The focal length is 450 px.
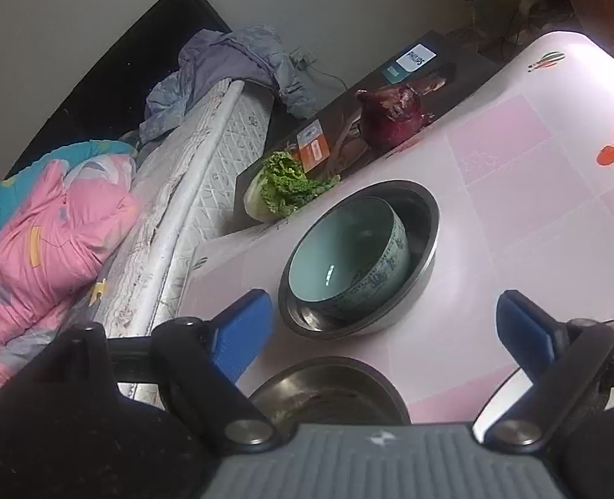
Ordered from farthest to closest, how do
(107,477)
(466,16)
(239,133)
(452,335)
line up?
1. (466,16)
2. (239,133)
3. (452,335)
4. (107,477)

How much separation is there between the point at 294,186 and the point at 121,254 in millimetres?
452

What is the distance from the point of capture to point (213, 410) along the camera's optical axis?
0.07 m

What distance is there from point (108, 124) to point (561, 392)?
7.183 ft

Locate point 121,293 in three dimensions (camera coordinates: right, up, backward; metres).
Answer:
(-0.321, -0.082, -0.745)

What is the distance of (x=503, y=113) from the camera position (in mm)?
442

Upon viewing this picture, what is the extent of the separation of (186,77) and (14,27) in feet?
3.62

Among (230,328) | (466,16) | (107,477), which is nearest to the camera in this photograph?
(107,477)

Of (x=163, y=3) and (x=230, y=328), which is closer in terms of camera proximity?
(x=230, y=328)

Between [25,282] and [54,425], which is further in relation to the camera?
[25,282]

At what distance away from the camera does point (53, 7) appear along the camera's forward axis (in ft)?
5.38

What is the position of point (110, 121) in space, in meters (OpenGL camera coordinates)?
(-0.928, 0.554, -1.929)

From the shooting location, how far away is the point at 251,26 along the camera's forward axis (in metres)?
1.56

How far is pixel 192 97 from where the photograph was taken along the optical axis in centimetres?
142.6

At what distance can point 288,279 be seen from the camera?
435 millimetres

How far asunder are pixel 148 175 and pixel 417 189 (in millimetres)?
1014

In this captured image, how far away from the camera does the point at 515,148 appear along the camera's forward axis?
400 mm

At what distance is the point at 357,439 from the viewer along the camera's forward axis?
0.06 m

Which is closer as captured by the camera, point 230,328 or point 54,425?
point 54,425

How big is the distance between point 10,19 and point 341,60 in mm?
1653

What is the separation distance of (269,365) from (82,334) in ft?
1.22

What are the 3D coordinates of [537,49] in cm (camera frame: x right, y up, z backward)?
(29.2, 25.5, -49.2)

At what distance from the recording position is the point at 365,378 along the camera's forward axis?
310 millimetres
